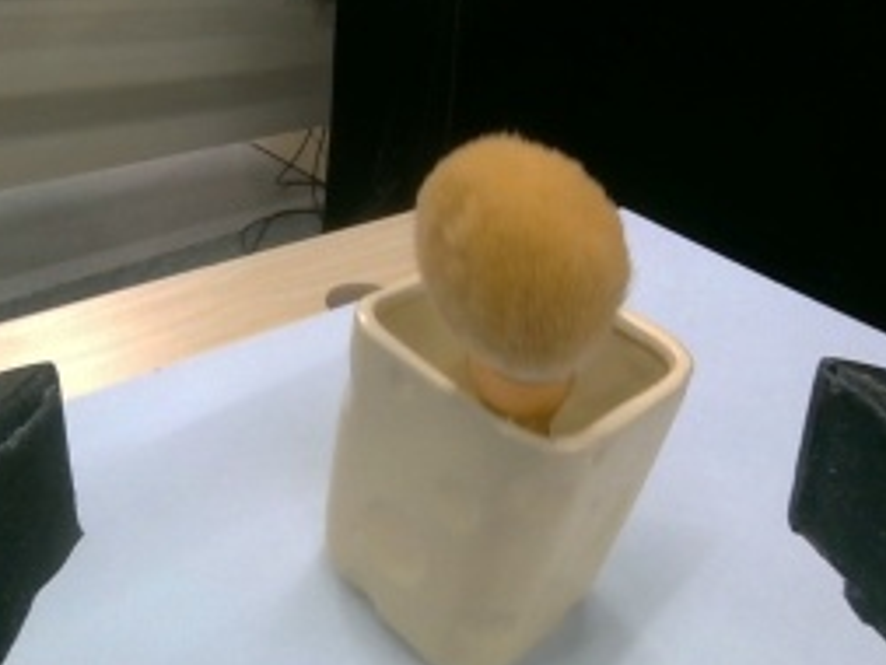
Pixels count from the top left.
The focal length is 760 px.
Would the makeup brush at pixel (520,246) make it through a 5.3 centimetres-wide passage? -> Yes.
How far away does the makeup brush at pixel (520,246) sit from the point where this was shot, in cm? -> Roughly 13.3 centimetres.
